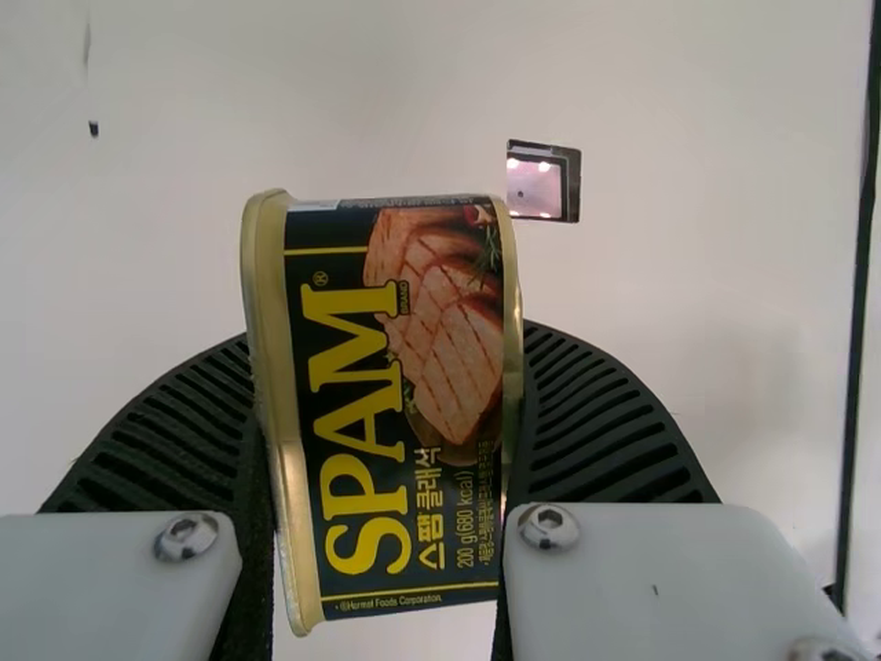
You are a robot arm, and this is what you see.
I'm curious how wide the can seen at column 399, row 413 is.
4.7 cm
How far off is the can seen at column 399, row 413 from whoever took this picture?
9.7 cm
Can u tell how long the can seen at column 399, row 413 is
8.0 cm
